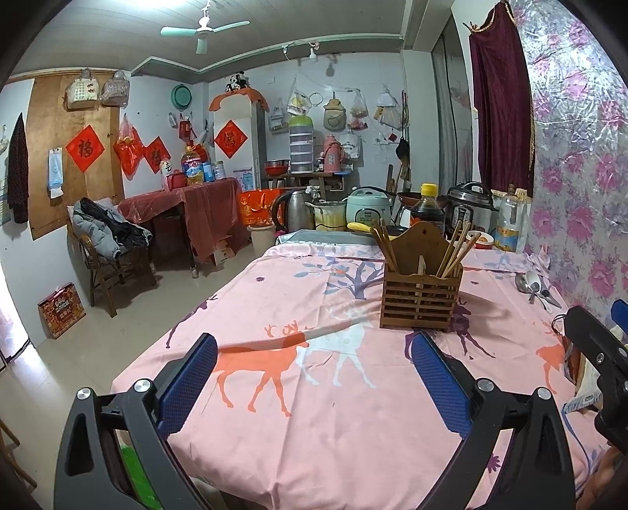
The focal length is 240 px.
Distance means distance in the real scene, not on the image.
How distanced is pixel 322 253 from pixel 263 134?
90.92 inches

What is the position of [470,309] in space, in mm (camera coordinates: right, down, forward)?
(356, 97, 469)

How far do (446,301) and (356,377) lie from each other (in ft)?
0.712

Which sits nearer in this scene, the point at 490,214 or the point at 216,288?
the point at 490,214

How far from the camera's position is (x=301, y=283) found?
63.3 centimetres

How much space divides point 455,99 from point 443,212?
2.392 m

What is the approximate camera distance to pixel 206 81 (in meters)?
2.280

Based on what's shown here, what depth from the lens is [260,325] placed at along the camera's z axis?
47.1 centimetres

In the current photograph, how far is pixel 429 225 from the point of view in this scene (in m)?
0.418

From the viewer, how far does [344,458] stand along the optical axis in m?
0.218

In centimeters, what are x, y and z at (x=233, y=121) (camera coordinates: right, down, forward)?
(-89.9, -160.9, 219.8)

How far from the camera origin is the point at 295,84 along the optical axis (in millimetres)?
2201

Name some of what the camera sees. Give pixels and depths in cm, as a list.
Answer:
- wooden slatted utensil holder (421,295): 41.0 cm
- pink deer-print tablecloth (274,314): 50.7 cm

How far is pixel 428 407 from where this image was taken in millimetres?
272

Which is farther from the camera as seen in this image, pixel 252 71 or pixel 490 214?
pixel 252 71

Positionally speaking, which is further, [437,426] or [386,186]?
[386,186]

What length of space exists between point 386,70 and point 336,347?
282.8cm

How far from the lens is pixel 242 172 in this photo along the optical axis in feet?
7.977
